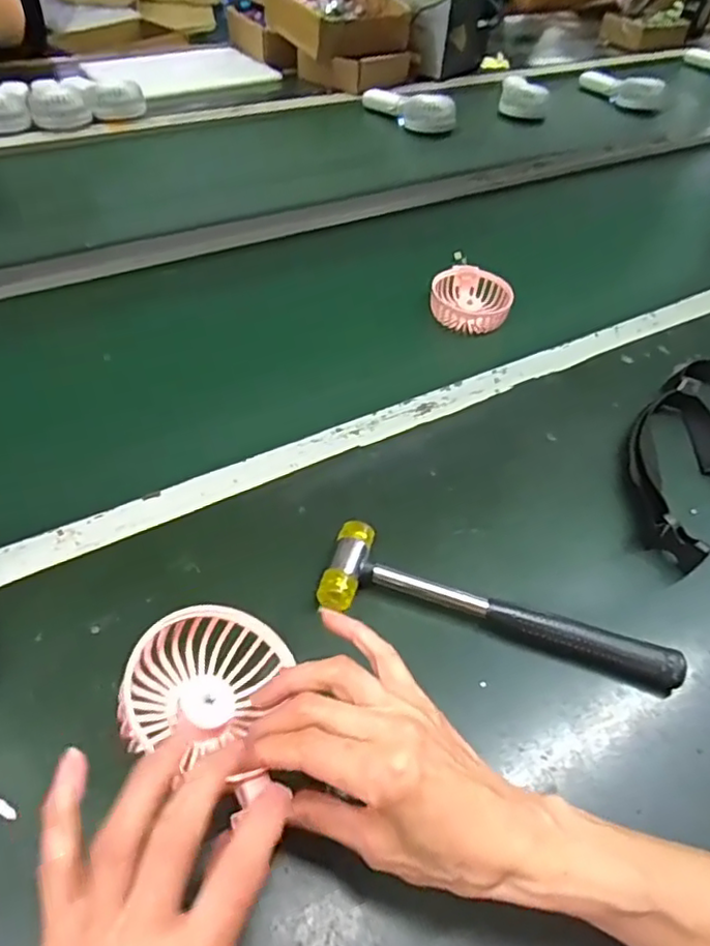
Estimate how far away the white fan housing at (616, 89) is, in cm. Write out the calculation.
Edges: (578, 84), (666, 95)
Real size ≈ 17.8 cm
Apparent size = √((666 - 578)² + (95 - 84)²) = 89 px
Focal length ≈ 640 px
Distance from the camera = focal length × real size / apparent size = 640 × 17.8 / 89 = 128.0 cm
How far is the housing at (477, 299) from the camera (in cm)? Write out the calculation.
Edges: (429, 298), (514, 298)
Real size ≈ 9.6 cm
Apparent size = 514 - 429 = 85 px
Distance from the camera = focal length × real size / apparent size = 640 × 9.6 / 85 = 72.3 cm
